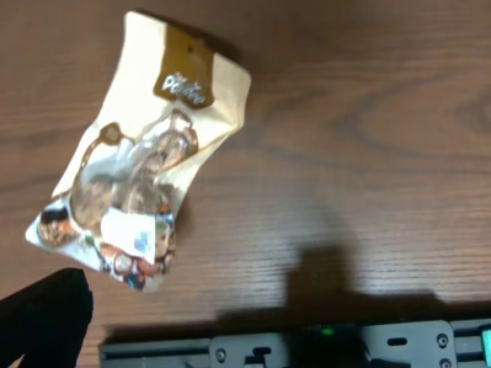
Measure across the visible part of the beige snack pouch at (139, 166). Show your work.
Real span ≈ 21.3 cm
Edge pixels: (93, 267), (197, 40)
Span in pixels = √((197 − 93)² + (267 − 40)²) = 250 px
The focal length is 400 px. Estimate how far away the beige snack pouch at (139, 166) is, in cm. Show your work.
Depth = focal length × real span / span in pixels = 400 × 21.3 / 250 = 34.1 cm
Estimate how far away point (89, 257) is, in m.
0.34
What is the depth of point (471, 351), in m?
0.32
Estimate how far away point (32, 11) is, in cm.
39.3
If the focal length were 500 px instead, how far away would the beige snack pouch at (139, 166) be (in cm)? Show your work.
Depth = focal length × real span / span in pixels = 500 × 21.3 / 250 = 42.6 cm
